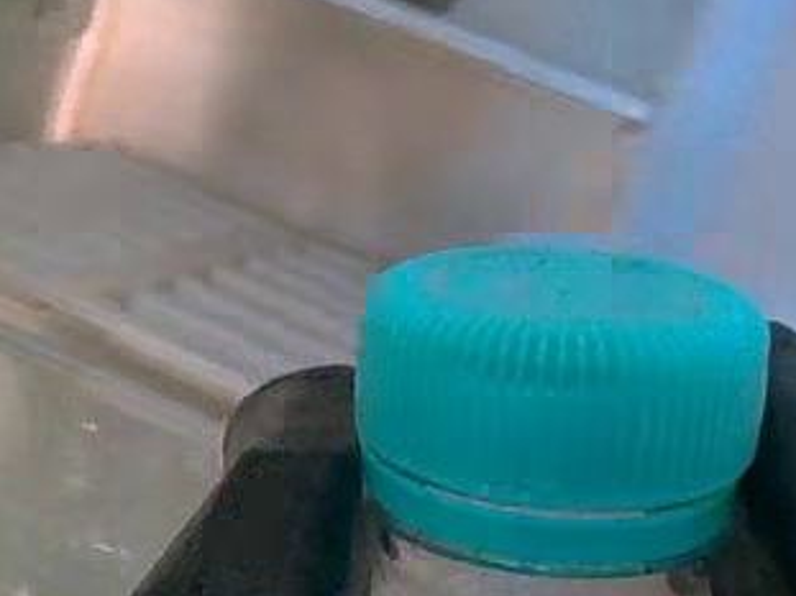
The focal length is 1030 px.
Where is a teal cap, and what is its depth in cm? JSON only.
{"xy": [559, 400], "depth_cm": 6.6}
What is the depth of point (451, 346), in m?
0.068
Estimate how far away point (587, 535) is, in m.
0.068
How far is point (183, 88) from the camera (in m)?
0.610
